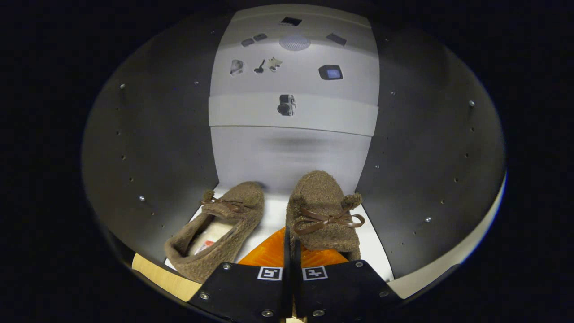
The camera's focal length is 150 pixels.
* **point (393, 93) depth value:** 17 cm
* **distance from camera to point (225, 259):** 12 cm
* **point (242, 123) z-depth:** 26 cm
